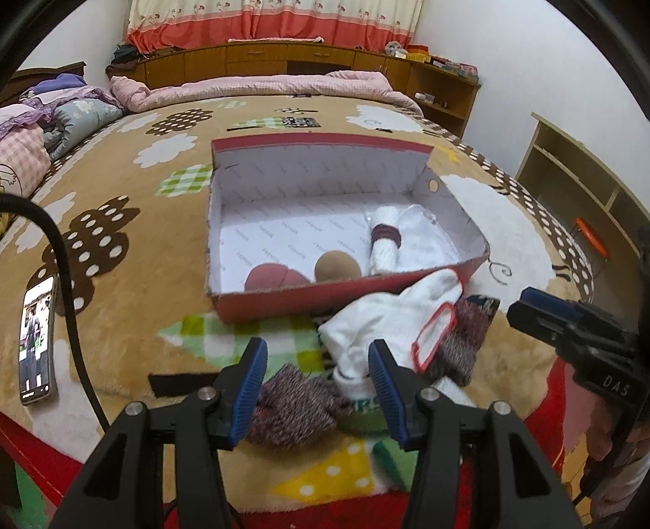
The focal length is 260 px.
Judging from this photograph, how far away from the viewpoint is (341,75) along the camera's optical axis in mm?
1275

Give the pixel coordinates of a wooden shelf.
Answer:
(576,177)

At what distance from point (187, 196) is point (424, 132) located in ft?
2.390

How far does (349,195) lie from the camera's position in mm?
336

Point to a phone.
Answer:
[35, 340]

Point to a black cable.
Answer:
(65, 286)

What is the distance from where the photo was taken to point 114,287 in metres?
0.201

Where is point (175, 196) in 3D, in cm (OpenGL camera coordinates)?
(-21.4, 10.1, -31.3)

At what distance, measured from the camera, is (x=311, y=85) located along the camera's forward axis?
2.951 ft

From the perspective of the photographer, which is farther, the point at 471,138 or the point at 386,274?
the point at 471,138

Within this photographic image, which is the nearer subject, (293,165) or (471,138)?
(293,165)

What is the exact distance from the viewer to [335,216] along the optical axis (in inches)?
11.97

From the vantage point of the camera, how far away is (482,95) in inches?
55.60

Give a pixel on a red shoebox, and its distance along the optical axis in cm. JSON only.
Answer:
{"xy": [285, 304], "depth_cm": 19.5}

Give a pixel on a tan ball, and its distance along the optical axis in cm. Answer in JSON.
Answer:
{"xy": [337, 265], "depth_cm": 20.4}

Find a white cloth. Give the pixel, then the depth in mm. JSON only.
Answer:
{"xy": [426, 240], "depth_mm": 291}

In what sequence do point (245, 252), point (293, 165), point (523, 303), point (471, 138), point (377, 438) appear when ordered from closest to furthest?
point (523, 303) → point (377, 438) → point (245, 252) → point (293, 165) → point (471, 138)

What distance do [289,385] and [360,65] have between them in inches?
102.04

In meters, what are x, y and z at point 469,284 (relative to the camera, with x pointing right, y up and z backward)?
(0.174, -0.021, -0.270)

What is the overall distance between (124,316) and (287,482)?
0.669 feet

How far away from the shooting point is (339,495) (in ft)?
0.431

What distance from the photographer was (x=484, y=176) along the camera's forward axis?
1.719 ft

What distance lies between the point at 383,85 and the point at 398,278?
119.3cm
